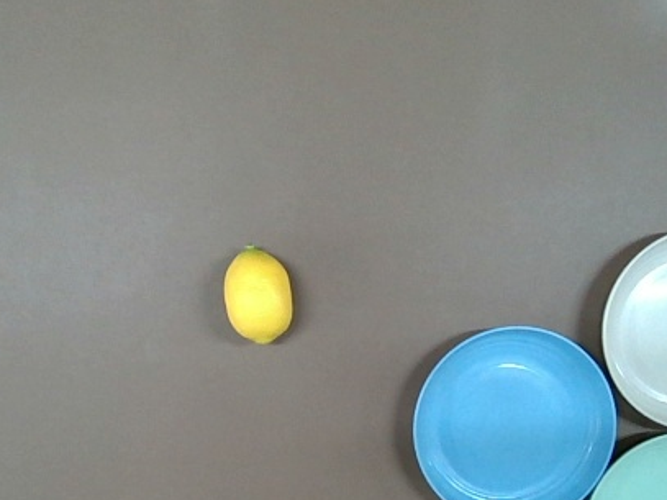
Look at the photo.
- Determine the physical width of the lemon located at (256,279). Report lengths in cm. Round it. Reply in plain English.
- The width of the lemon located at (256,279) is 6 cm.
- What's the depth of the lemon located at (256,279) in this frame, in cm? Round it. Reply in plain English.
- From where the picture was taken, the lemon located at (256,279) is about 57 cm away.
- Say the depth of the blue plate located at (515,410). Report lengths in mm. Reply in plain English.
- The z-distance from the camera to the blue plate located at (515,410) is 631 mm.
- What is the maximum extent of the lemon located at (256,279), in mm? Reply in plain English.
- Physically, the lemon located at (256,279) is about 88 mm in length.
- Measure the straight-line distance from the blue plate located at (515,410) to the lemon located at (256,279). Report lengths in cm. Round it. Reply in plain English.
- The direct distance between the blue plate located at (515,410) and the lemon located at (256,279) works out to 29 cm.
